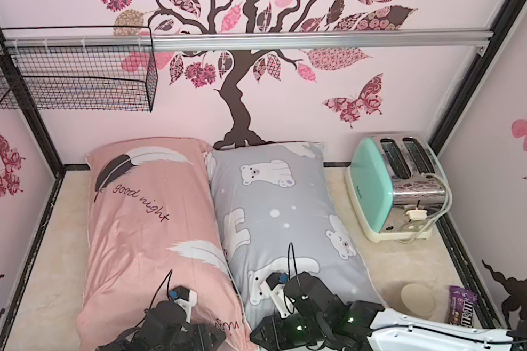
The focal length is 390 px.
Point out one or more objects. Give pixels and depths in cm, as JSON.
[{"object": "black wire basket", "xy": [99, 71], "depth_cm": 98.0}, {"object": "horizontal aluminium rail back", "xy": [85, 40], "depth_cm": 92.7}]
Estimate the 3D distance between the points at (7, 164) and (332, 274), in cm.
85.5
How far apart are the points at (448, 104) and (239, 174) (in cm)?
65.1
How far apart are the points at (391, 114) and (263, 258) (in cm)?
65.1
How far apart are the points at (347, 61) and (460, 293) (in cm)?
65.0
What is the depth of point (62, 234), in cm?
107.6
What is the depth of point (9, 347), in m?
0.88
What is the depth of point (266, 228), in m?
0.90
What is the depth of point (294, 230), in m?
0.90
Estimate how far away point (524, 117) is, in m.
0.87
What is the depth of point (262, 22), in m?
0.94
